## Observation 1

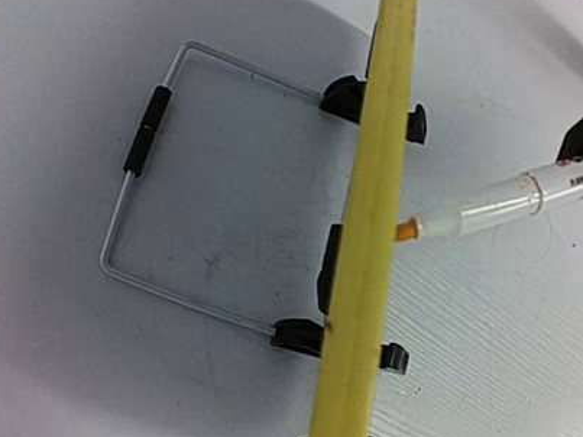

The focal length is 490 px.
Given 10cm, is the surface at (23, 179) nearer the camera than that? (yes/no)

no

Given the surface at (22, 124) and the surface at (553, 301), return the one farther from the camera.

surface at (553, 301)

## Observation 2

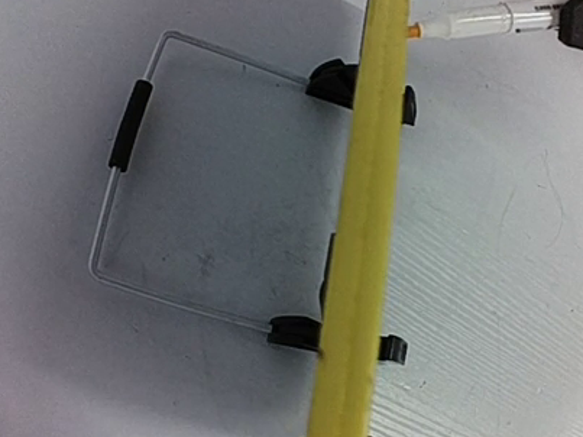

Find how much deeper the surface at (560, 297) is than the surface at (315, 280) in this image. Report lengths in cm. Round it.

5

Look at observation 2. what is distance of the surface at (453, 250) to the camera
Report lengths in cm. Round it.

31

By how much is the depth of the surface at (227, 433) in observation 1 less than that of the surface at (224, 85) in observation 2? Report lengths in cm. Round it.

6

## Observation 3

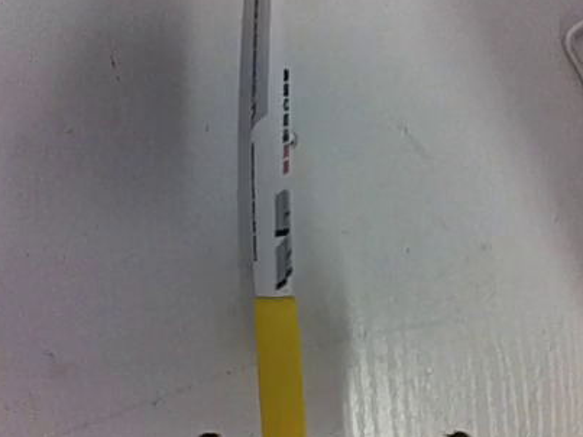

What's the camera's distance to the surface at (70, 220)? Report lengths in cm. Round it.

14

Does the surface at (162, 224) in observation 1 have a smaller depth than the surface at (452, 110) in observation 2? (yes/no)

yes

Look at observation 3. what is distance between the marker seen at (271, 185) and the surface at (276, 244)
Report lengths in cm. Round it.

2

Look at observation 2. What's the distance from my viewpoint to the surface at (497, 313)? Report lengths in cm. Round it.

30

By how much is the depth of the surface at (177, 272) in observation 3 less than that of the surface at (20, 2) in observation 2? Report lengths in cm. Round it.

13

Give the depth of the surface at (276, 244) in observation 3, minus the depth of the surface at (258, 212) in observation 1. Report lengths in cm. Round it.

-14

